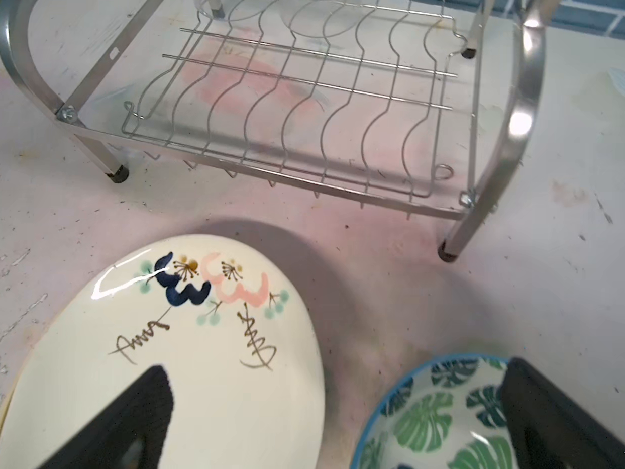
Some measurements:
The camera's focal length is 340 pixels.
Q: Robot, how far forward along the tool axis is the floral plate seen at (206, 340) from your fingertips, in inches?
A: 4.0
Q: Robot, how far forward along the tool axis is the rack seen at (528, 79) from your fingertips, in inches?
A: 4.4
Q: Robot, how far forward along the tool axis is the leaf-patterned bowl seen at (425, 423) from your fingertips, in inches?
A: 1.9
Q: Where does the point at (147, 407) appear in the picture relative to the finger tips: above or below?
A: below
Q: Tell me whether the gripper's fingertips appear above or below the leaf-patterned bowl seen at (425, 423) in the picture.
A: above
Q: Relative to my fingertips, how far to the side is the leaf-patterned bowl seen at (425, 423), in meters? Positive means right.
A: 0.052
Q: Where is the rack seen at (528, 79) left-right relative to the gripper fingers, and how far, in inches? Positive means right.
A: 4.0
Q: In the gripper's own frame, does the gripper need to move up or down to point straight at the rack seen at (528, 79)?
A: up
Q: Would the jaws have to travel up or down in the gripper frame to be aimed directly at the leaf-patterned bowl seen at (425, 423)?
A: down
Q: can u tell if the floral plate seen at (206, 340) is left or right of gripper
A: left
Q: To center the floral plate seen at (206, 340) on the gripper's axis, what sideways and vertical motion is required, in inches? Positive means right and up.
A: (-3.3, -4.1)
